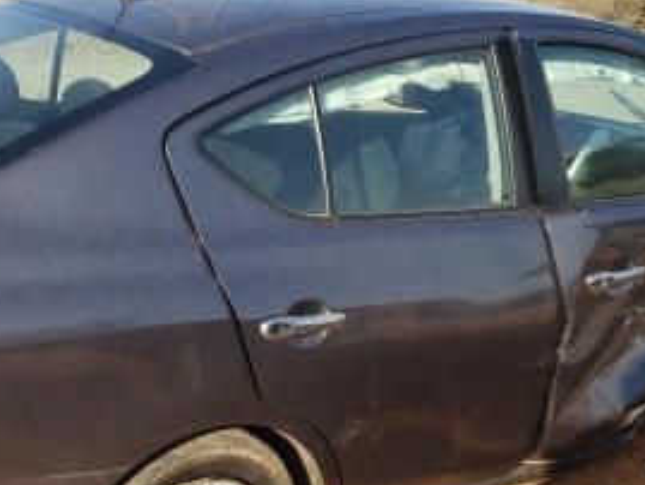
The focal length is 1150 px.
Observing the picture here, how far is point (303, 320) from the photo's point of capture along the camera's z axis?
2.78 meters

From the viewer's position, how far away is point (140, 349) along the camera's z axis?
2.51 metres

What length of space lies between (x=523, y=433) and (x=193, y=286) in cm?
132

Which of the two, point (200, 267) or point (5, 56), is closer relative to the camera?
point (200, 267)

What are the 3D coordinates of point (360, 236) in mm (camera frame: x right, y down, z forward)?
(96, -13, 2959)

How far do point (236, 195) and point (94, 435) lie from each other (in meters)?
0.67

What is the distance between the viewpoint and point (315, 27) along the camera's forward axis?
3.11 metres

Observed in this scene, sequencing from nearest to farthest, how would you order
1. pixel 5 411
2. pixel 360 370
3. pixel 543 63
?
pixel 5 411
pixel 360 370
pixel 543 63

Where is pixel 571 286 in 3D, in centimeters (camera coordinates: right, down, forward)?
(73, 13, 342)

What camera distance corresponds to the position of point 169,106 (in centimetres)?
274

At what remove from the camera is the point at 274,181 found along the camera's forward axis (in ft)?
9.39

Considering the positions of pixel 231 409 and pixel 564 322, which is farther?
pixel 564 322

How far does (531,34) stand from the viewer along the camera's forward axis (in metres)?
3.48

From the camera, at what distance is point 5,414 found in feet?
7.72

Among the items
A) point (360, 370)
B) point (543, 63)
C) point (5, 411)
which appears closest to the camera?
point (5, 411)

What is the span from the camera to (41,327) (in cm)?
239

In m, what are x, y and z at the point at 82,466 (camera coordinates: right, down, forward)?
(-0.53, 0.49, 2.49)

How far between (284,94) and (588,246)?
1.11 m

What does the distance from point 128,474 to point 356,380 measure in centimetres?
65

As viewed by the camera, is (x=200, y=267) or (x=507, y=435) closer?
(x=200, y=267)

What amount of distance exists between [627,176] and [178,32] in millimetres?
1537

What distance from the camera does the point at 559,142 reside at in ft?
11.4

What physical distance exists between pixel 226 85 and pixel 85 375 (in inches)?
32.1
